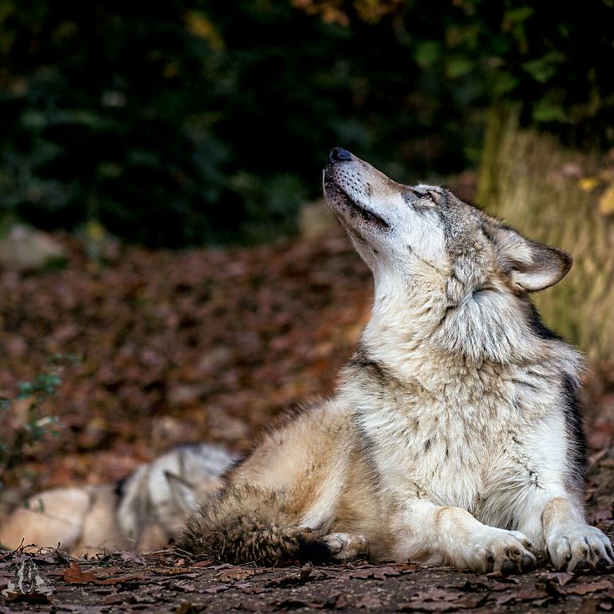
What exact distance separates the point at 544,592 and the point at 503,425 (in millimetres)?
2011

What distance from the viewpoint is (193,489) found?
43.2ft

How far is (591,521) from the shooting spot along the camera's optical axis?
9312mm

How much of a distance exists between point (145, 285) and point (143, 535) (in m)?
14.5

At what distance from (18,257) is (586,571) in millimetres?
22025

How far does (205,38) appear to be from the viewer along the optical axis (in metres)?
35.6

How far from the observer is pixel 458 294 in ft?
29.5

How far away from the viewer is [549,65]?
13984 mm

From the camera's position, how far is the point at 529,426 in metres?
8.30

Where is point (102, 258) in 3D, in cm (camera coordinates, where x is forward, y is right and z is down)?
(2981, -369, -88)

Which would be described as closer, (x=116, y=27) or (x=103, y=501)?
(x=103, y=501)

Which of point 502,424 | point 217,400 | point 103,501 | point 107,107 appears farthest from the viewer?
point 107,107

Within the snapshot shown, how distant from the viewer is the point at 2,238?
2866cm

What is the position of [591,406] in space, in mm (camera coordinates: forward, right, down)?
(14633, 2509, 881)

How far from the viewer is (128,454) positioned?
17.8 meters

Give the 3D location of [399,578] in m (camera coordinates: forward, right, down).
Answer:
(7.32, 0.41, 1.20)

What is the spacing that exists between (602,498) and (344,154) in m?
2.80

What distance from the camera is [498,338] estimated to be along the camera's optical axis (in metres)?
8.76

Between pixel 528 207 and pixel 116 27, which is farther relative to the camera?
pixel 116 27

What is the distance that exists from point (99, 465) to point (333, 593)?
35.0ft

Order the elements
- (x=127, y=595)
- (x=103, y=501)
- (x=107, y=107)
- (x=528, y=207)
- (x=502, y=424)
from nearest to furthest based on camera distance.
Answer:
(x=127, y=595), (x=502, y=424), (x=103, y=501), (x=528, y=207), (x=107, y=107)

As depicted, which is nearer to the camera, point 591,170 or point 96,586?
point 96,586

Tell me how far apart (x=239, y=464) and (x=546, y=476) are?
2.93 m
